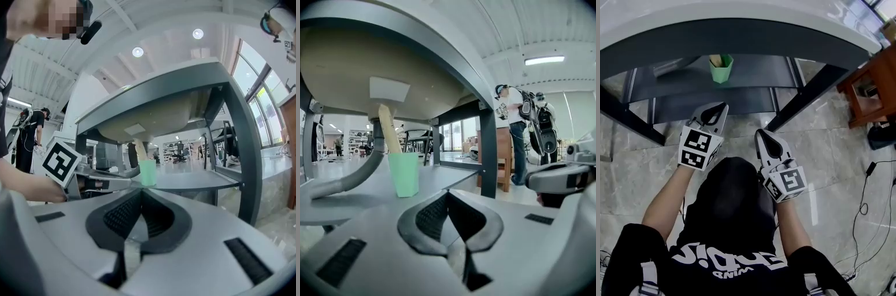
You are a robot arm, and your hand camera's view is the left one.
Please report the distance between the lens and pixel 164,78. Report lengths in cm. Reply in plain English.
The depth of pixel 164,78 is 20.4 cm.
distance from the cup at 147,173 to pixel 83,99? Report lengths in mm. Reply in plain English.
Taking depth into account, the cup at 147,173 and pixel 83,99 are 2246 mm apart.
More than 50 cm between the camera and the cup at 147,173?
no
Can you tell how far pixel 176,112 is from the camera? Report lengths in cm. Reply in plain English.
Looking through the camera, pixel 176,112 is about 28.9 cm away.
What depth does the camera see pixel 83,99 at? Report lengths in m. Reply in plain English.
The estimated depth of pixel 83,99 from the camera is 1.532 m.
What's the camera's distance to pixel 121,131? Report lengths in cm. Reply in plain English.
Seen from the camera, pixel 121,131 lies at a depth of 39.1 cm.
